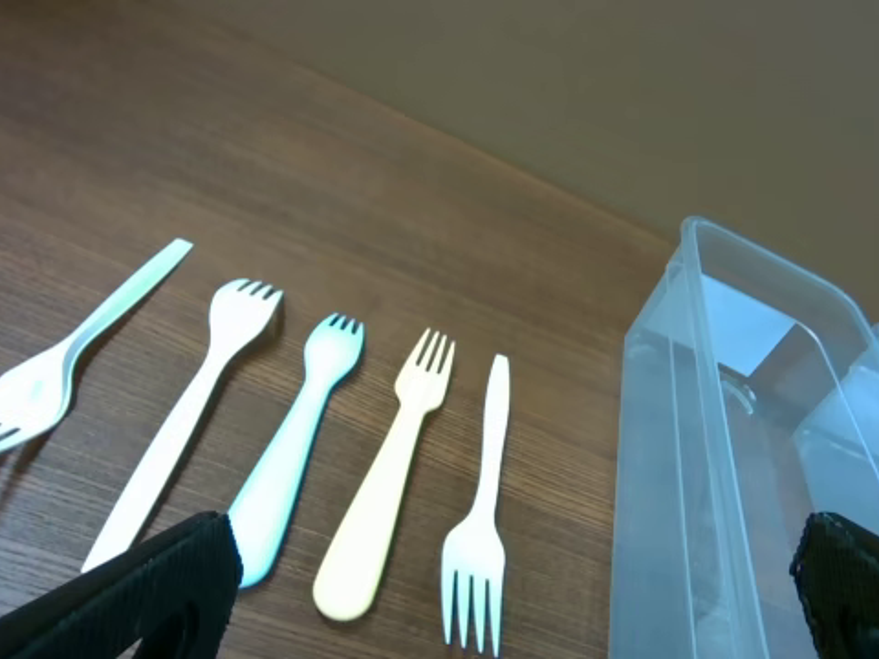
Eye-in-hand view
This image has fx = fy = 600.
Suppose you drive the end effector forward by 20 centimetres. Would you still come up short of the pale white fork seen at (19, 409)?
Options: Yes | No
No

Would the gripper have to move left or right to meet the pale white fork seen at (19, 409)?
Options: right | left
left

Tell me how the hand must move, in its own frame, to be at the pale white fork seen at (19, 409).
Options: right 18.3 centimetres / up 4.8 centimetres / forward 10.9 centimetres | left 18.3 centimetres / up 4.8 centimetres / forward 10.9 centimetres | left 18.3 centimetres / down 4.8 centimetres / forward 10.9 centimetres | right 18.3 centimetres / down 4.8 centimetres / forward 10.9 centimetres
left 18.3 centimetres / down 4.8 centimetres / forward 10.9 centimetres

